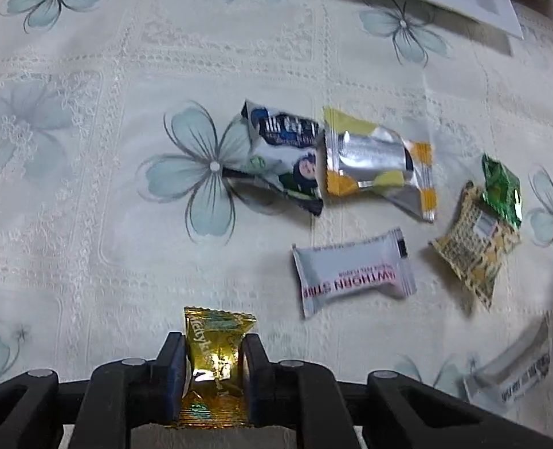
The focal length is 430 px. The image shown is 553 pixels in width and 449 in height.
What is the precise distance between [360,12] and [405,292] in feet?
0.641

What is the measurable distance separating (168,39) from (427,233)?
19.7 centimetres

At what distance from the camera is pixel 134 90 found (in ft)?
0.761

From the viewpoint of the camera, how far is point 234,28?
0.837 feet

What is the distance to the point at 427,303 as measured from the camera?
0.230 m

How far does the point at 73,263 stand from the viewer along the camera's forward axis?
200mm

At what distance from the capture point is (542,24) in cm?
32.7

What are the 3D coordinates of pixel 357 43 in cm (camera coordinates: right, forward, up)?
(5.8, 26.9, 12.3)

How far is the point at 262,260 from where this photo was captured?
21.9 cm

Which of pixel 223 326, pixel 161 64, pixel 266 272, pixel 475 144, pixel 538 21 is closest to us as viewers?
pixel 223 326

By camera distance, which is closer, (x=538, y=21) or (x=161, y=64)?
(x=161, y=64)

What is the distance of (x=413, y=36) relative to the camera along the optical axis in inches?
11.18

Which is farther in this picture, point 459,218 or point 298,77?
point 298,77

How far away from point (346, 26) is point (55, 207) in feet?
0.724

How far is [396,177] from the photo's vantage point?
0.227 m

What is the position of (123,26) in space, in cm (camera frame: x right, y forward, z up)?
(-9.5, 24.2, 13.0)

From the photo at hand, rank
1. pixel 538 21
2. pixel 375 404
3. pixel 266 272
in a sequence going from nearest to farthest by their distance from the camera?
pixel 375 404 → pixel 266 272 → pixel 538 21

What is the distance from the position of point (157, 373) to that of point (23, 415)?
43 millimetres

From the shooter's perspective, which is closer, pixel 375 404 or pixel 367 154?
pixel 375 404

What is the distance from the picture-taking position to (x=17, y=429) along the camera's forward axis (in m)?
0.060

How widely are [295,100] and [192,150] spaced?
0.070 meters

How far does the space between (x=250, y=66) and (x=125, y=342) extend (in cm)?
17.5

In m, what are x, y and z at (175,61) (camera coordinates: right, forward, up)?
(-0.059, 0.242, 0.100)
